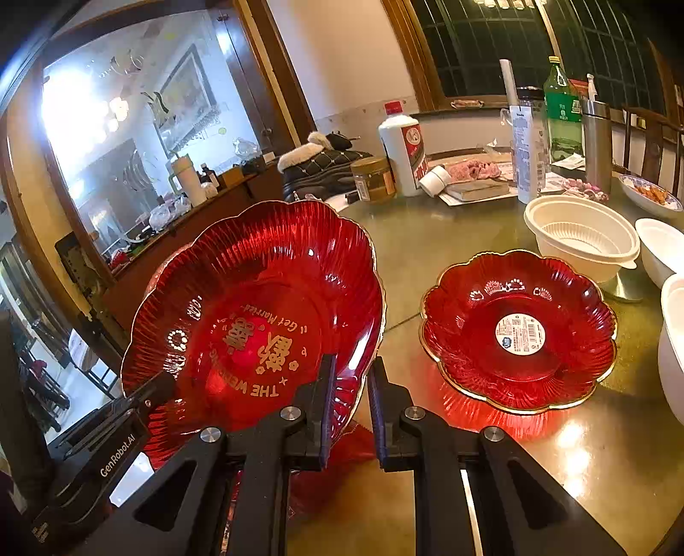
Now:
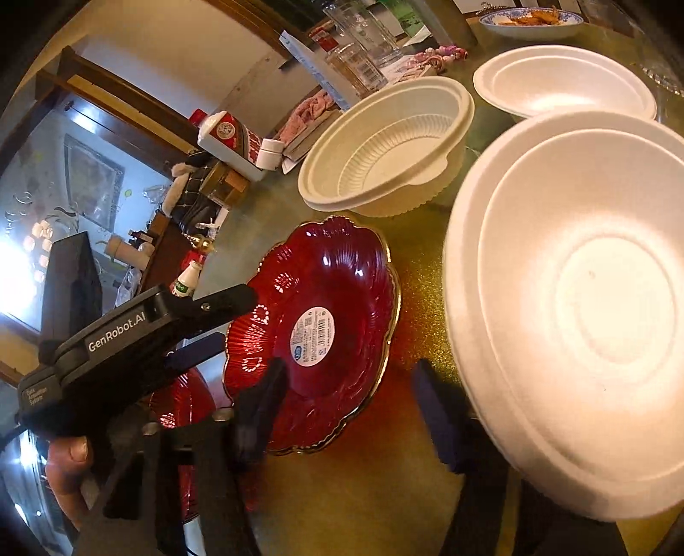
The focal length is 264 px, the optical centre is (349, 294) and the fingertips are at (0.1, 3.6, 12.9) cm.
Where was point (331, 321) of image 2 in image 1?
[541, 328]
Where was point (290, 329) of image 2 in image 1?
[496, 321]
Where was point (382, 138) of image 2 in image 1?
[564, 228]
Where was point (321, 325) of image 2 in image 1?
[531, 328]
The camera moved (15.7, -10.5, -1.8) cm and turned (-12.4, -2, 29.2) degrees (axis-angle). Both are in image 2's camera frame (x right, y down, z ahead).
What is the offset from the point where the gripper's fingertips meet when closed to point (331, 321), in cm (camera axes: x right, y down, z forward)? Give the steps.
Match in image 1: (541, 328)
Lens distortion: too large to triangulate
Depth by eye ~ 17.5 cm
Right of the camera = (x - centre x) * depth / focal length = (331 - 349) * 17.5 / 264 = -1.2 cm
Down from the camera = (y - centre y) * depth / focal length = (321 - 294) * 17.5 / 264 = 1.8 cm
Offset = (right, down, depth) - fingertips = (-1.2, 1.8, 17.5) - (0.1, 3.6, 12.9) = (-1.3, -1.8, 4.6) cm
Between the fingers? no
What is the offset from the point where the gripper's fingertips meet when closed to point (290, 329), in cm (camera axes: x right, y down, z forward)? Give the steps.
Match in image 1: (496, 321)
Lens distortion: too large to triangulate
Depth by eye ~ 19.8 cm
Right of the camera = (x - centre x) * depth / focal length = (290 - 349) * 19.8 / 264 = -4.4 cm
Down from the camera = (y - centre y) * depth / focal length = (329 - 294) * 19.8 / 264 = 2.6 cm
Offset = (right, down, depth) - fingertips = (-4.4, 2.6, 19.8) - (0.1, 3.6, 12.9) = (-4.5, -1.0, 6.9) cm
Between the fingers? no
